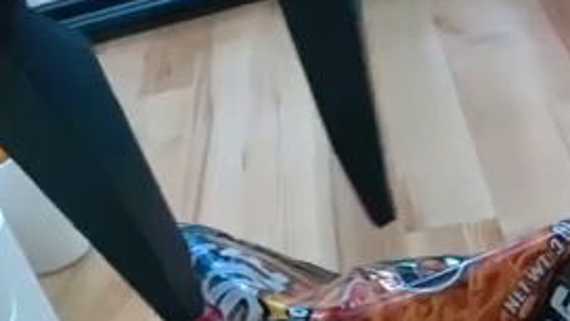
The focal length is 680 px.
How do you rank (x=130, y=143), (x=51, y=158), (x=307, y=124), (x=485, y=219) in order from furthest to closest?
(x=307, y=124) > (x=485, y=219) > (x=130, y=143) > (x=51, y=158)

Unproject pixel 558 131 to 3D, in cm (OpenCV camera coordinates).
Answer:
(14.3, -1.4, 36.8)

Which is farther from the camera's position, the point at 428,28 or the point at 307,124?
the point at 428,28

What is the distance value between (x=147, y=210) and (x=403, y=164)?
10.62 inches

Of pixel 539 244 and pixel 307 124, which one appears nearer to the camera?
pixel 539 244

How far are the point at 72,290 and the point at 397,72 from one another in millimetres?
243

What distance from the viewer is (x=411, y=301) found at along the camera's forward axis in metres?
0.122

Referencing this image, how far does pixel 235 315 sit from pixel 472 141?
281 mm

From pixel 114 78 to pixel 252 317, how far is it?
17.78 inches

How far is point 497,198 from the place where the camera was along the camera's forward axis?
0.341m

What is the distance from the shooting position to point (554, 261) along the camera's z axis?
0.128 meters

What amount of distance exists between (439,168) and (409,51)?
0.123 metres

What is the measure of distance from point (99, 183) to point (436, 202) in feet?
0.846

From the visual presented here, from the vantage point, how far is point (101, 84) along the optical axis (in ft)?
0.495

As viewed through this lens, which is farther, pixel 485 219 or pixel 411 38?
pixel 411 38

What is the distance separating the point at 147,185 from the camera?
5.19 inches

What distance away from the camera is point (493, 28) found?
0.459 meters

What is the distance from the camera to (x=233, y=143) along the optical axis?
0.435m

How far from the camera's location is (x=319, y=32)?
11.0 centimetres

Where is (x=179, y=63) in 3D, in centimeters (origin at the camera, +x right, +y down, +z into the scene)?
(-8.3, -7.3, 53.3)

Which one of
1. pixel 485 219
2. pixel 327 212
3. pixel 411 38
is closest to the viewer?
pixel 485 219

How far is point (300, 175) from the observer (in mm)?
394

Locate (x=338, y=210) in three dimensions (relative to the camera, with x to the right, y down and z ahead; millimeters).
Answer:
(28, 27, 362)
